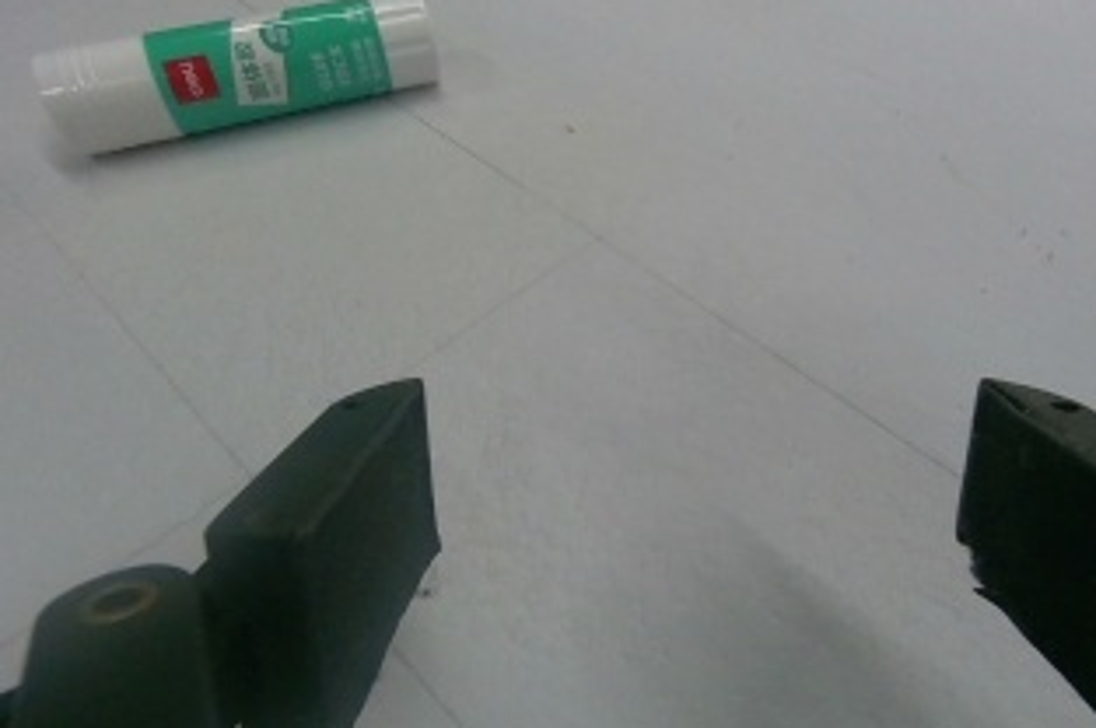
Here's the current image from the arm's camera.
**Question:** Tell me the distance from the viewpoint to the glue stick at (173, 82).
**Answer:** ~19.2 centimeters

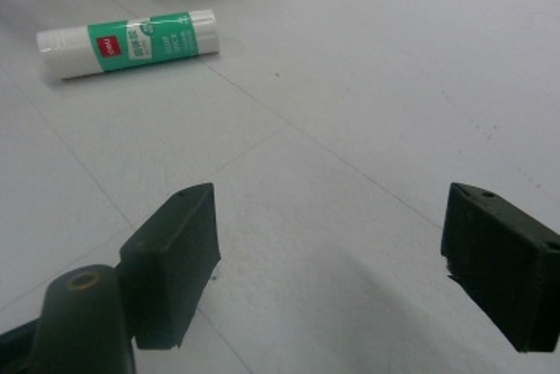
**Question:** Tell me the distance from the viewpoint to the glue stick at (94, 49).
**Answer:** ~19.0 centimeters

